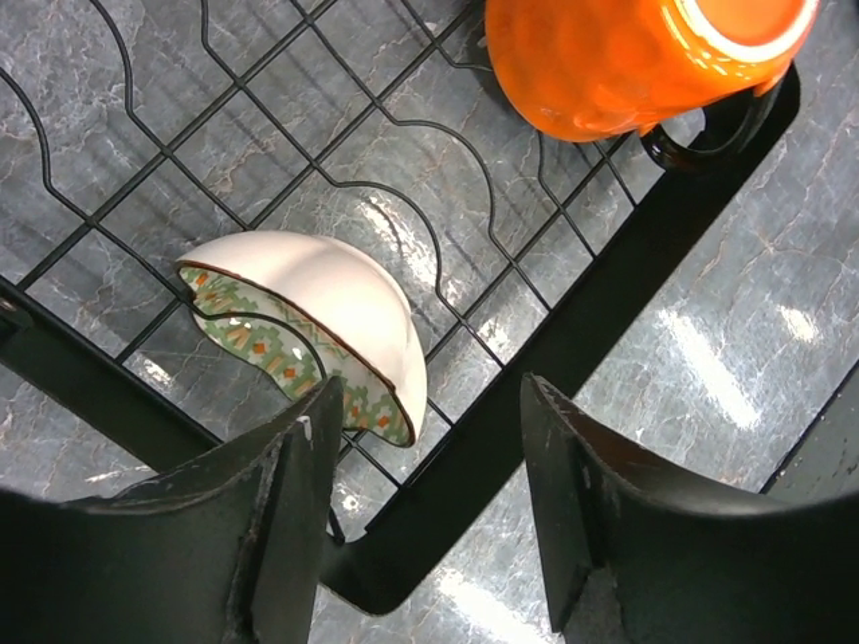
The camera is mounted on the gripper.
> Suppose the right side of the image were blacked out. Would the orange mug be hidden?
yes
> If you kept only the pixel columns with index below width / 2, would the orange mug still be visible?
no
